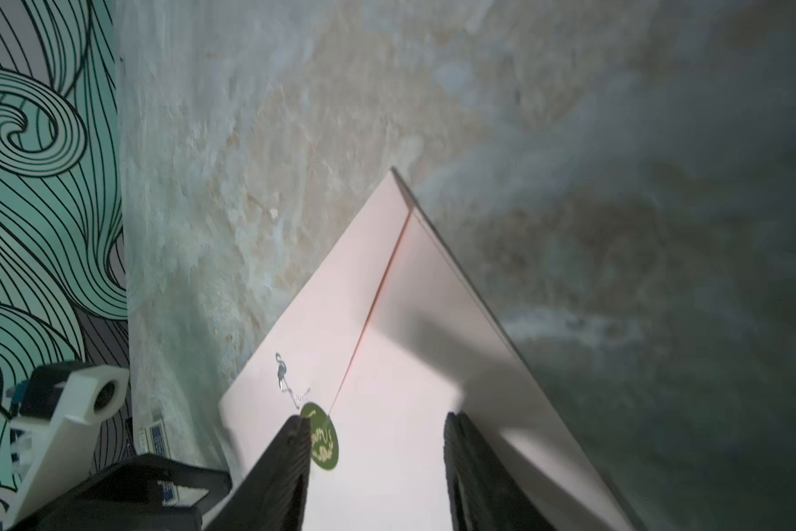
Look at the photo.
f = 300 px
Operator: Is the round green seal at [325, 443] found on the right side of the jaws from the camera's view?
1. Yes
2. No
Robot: 2
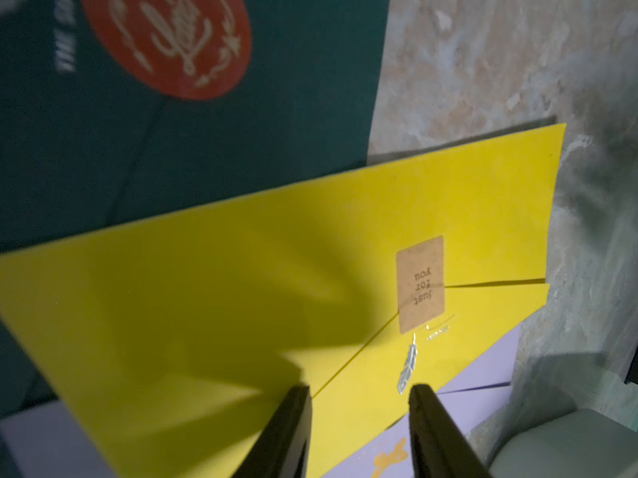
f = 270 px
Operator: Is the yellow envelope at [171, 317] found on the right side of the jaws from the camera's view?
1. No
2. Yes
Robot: 1
